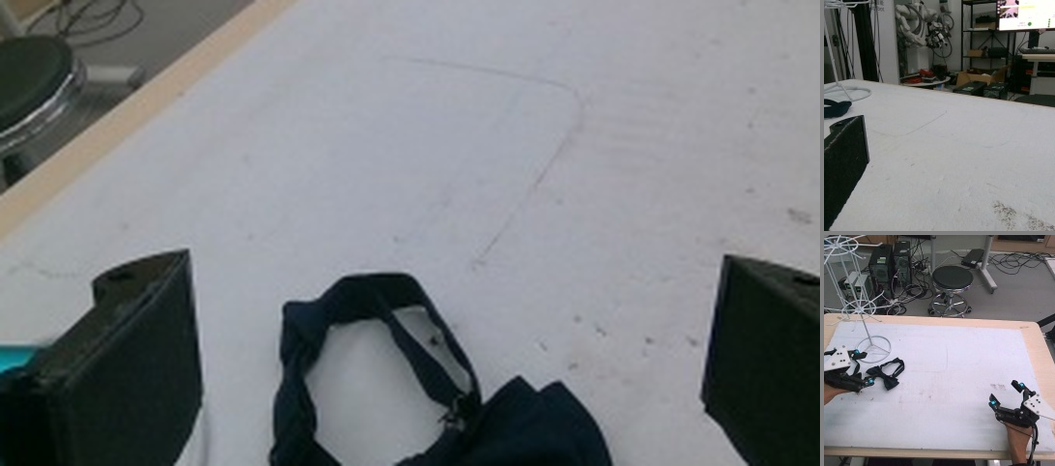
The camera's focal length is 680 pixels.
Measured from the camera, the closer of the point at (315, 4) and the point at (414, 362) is the point at (414, 362).
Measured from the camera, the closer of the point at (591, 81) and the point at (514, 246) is the point at (514, 246).
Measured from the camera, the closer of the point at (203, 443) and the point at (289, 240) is the point at (203, 443).
